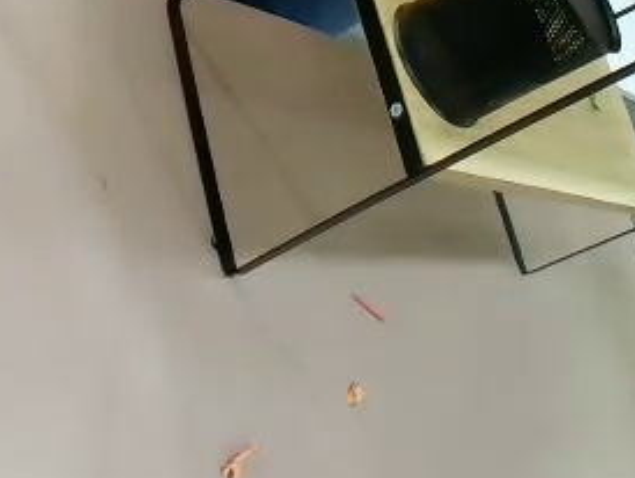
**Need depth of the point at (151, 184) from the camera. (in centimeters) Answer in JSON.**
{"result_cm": 55.4}

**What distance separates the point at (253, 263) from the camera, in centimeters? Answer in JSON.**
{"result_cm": 56.3}

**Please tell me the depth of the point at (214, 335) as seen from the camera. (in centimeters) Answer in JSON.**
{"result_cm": 54.3}

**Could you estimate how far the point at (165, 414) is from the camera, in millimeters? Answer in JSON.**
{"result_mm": 482}

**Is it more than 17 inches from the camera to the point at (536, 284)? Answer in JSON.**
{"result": true}

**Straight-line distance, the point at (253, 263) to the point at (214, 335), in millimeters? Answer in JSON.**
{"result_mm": 56}

